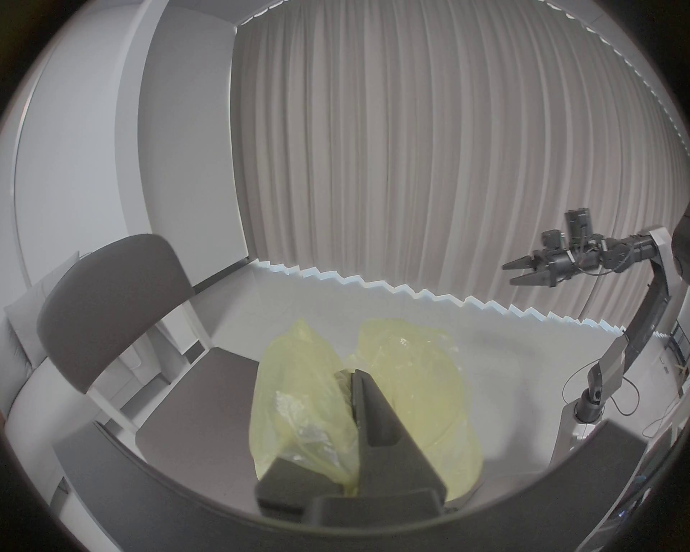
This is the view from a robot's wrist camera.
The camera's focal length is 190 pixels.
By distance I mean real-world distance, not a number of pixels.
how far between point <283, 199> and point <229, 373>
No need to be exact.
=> Approximately 1.5 metres.
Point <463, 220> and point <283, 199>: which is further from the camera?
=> Point <283, 199>.
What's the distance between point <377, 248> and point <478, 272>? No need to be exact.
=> Approximately 0.8 metres.
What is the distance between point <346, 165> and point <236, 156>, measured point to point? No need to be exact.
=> Approximately 1.2 metres.
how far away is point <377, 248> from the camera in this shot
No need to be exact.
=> Approximately 1.5 metres.
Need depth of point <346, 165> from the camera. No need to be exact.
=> Approximately 1.2 metres.
